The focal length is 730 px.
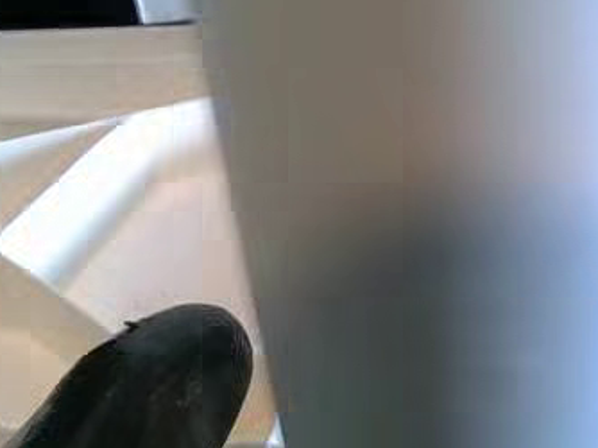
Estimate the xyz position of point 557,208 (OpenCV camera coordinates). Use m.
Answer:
(0.019, -0.001, 0.052)

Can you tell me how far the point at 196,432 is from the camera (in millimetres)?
82

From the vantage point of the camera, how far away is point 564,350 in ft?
0.187

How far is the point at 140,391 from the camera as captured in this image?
7.5 cm

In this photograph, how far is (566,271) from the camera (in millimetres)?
55

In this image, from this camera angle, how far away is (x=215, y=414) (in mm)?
88

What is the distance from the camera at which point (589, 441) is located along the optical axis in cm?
5.7

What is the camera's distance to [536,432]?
59 millimetres

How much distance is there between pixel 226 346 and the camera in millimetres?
92

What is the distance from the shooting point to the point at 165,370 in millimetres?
79
